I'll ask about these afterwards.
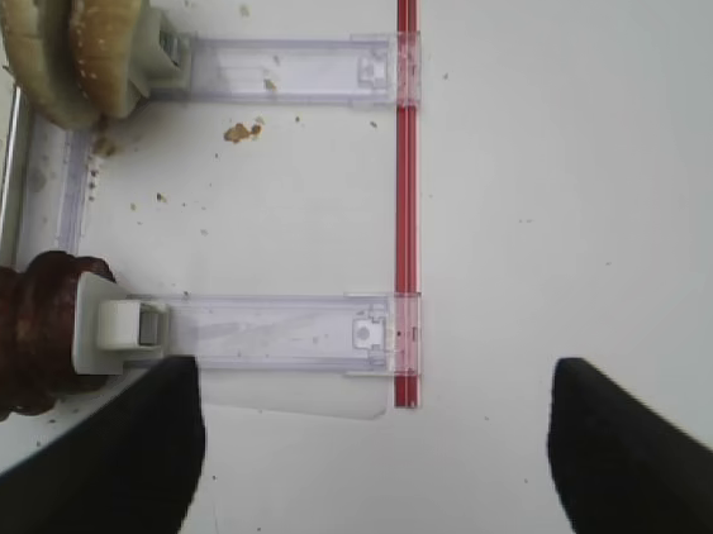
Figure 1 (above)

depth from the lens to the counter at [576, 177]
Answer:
0.30 m
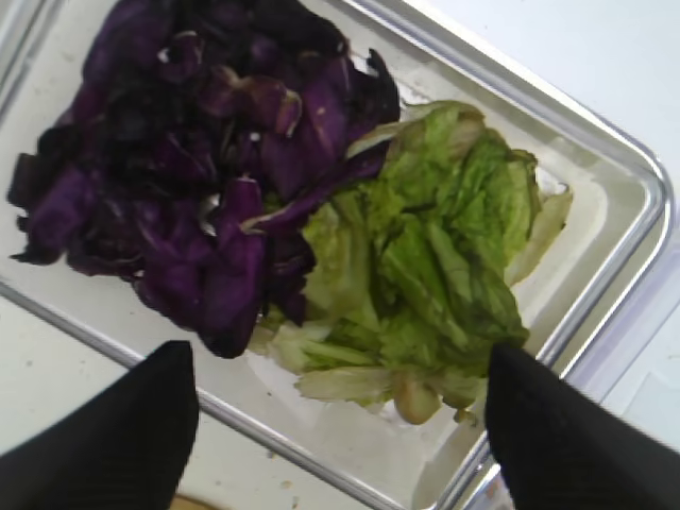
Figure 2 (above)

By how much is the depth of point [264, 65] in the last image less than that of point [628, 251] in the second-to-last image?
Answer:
0.12 m
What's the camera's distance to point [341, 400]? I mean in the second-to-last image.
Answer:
0.29 m
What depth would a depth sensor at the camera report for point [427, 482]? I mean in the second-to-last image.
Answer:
0.28 m
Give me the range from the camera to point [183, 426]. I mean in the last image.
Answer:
0.11 m
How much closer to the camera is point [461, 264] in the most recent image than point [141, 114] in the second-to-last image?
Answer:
0.15 m
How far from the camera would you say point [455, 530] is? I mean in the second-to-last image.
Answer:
0.28 m
